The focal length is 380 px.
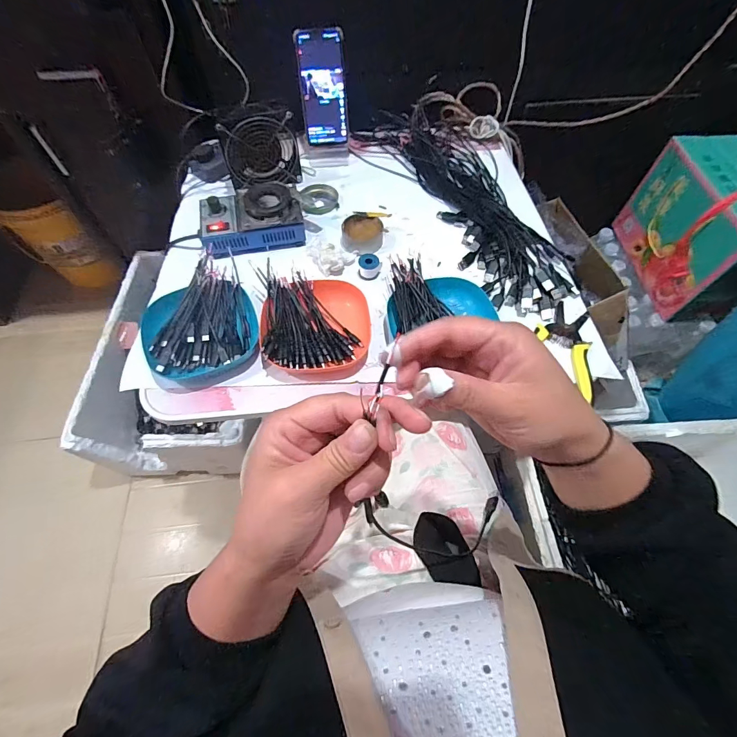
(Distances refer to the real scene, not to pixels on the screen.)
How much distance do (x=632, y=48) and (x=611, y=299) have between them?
0.448 meters

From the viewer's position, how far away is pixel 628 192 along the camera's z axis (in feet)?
3.067

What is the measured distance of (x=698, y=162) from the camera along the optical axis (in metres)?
0.789

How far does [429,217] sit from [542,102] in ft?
1.271

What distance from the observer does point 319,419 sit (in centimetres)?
21.7

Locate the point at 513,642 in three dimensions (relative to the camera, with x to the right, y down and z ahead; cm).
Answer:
(9.2, 17.4, 24.2)

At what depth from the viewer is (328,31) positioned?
2.023ft

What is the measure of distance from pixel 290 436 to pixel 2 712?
3.329 ft

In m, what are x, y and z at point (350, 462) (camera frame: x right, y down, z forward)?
(-0.010, 0.052, 0.208)

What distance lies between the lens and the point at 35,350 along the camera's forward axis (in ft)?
3.936

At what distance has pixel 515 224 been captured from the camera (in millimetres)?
578

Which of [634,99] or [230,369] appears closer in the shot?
[230,369]

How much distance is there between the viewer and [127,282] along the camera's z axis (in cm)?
93.2

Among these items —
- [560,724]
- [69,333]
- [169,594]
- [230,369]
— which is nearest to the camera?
[560,724]

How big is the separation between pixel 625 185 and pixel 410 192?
0.632 m

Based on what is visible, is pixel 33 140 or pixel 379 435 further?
pixel 33 140

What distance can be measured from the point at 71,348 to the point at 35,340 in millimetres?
94

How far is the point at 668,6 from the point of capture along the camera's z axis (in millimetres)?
642

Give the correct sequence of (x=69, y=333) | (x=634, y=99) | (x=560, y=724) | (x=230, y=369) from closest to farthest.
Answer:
(x=560, y=724) < (x=230, y=369) < (x=634, y=99) < (x=69, y=333)

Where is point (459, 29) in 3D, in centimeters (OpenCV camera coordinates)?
(15.7, -58.5, 65.9)

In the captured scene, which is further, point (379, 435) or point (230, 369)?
point (230, 369)

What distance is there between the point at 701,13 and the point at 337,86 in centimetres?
62.4

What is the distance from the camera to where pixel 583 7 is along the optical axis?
658 mm
